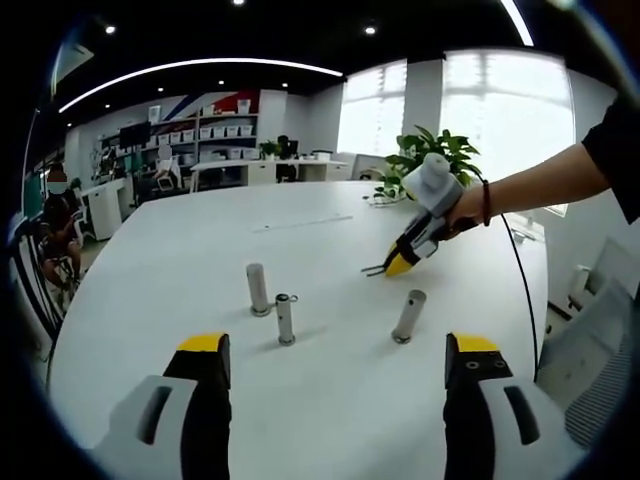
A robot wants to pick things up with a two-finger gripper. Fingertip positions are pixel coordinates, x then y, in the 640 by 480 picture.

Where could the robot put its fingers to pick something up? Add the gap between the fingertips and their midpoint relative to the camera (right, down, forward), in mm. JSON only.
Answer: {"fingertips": [[240, 292], [274, 288]], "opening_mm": 41, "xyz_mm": [-88, 54, 232]}

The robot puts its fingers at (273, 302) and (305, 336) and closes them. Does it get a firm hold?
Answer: Yes

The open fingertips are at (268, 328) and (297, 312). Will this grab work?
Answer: Yes

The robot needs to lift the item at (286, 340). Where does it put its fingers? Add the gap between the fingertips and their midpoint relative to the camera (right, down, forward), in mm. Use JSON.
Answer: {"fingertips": [[267, 321], [302, 319]], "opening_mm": 35, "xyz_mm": [-48, 76, 196]}

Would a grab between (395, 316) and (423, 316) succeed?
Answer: Yes

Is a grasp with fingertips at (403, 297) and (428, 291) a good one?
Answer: No

